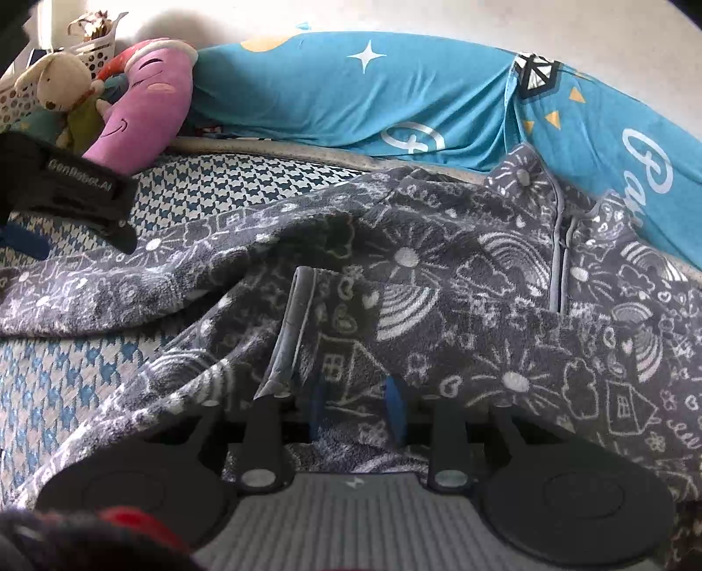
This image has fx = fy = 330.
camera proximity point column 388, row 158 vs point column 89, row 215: point column 89, row 215
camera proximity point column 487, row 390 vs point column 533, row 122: point column 487, row 390
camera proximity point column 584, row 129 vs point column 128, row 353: point column 128, row 353
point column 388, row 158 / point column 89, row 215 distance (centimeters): 33
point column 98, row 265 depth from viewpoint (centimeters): 23
